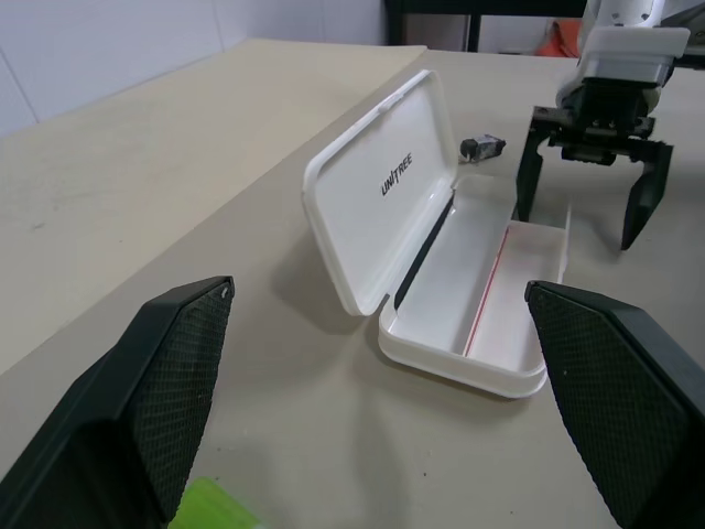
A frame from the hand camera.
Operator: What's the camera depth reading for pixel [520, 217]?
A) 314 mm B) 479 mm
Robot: A
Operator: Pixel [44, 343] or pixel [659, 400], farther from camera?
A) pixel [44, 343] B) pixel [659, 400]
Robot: A
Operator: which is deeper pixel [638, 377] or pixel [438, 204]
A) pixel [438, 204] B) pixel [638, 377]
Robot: A
